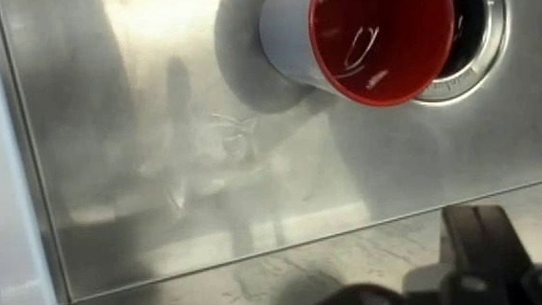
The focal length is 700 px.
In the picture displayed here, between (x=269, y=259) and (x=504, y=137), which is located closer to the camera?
(x=269, y=259)

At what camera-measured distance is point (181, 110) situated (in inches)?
17.72

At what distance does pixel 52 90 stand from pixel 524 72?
0.334 m

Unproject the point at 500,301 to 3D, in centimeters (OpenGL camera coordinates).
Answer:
(4.0, -2.6, -11.8)

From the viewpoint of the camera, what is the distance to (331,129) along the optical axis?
480 mm

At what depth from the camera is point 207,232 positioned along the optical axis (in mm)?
463

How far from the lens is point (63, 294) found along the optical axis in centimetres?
43.9

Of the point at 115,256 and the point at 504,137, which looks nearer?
the point at 115,256

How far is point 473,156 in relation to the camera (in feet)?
1.689

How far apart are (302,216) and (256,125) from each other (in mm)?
71

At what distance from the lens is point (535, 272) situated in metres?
0.127

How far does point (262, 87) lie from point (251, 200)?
7.5 centimetres

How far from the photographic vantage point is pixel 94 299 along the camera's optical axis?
1.456ft

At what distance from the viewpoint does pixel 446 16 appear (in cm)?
38.0

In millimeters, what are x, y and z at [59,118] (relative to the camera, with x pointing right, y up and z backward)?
(-124, 20, -432)

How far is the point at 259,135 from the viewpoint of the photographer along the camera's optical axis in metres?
0.466

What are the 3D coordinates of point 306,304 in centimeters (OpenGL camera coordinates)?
(2.0, -8.3, -38.3)

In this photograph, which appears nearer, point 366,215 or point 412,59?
point 412,59

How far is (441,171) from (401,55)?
12.6 centimetres

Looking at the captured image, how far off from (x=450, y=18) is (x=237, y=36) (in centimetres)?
14.2

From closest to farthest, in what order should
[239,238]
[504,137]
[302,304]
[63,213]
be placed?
[302,304] → [63,213] → [239,238] → [504,137]

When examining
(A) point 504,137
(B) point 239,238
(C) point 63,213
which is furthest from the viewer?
(A) point 504,137

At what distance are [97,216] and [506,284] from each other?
1.145 feet
